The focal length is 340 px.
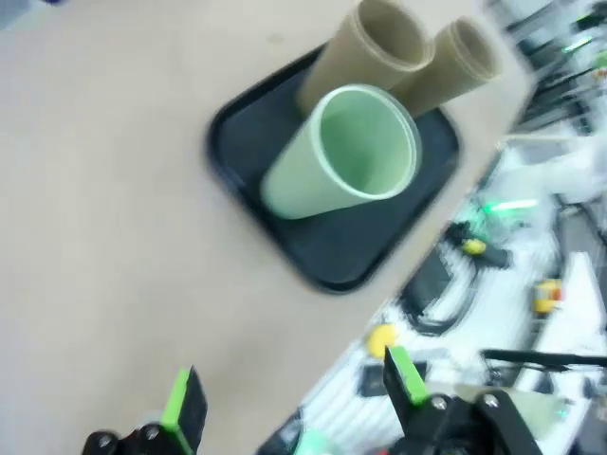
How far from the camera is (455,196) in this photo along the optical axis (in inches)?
19.03

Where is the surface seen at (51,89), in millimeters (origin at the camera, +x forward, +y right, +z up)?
(278, -262, 156)

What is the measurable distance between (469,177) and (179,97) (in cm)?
44.2

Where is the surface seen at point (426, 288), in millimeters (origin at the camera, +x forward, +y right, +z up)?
(617, 245, -102)

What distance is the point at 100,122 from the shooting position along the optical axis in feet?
0.984

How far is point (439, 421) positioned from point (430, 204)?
0.414 metres

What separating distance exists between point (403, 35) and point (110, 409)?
1.537ft

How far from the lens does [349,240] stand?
15.77 inches

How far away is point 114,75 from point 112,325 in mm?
261

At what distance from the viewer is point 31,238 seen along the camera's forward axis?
26.4 cm

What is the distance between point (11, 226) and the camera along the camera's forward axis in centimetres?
25.5

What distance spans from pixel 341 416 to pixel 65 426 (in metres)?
0.443

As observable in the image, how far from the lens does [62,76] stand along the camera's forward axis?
28.2cm

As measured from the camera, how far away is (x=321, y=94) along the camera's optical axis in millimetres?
338

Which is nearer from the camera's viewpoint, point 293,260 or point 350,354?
point 293,260

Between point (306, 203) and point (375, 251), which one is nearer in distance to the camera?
point (306, 203)

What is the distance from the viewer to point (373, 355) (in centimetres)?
56.3

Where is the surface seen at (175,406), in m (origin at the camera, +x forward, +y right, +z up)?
(0.099, -0.040, -0.057)

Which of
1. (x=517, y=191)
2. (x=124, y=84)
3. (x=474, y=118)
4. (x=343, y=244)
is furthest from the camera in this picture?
(x=517, y=191)

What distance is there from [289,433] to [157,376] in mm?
270

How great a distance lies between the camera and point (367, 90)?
0.754 ft

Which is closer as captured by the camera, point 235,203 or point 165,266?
point 165,266

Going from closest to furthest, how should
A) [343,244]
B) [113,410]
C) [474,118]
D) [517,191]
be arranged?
1. [113,410]
2. [343,244]
3. [474,118]
4. [517,191]
